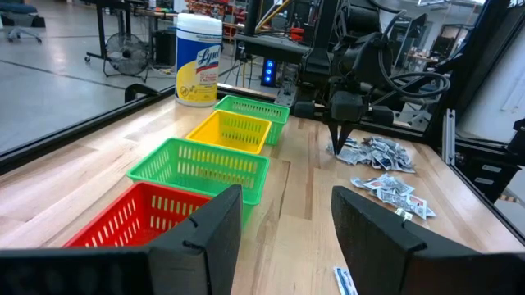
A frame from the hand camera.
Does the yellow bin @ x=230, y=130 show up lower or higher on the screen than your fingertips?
higher
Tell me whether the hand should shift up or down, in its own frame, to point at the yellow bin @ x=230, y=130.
down
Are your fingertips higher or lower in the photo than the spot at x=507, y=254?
higher
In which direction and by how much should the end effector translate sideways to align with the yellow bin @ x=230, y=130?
left 7.4 cm
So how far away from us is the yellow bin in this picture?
approximately 49.0 cm
